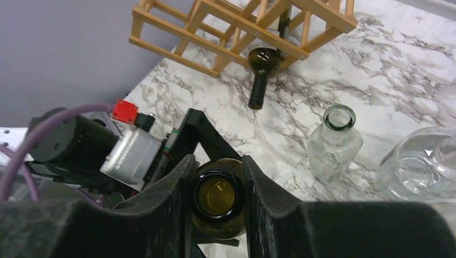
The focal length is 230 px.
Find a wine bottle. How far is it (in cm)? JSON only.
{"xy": [265, 57], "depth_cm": 47.6}
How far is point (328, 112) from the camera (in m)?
0.235
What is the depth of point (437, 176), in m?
0.275
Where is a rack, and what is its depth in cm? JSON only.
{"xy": [249, 23], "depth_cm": 41.3}
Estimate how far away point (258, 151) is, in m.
0.515
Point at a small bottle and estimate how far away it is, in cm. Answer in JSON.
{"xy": [334, 139], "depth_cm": 24.8}
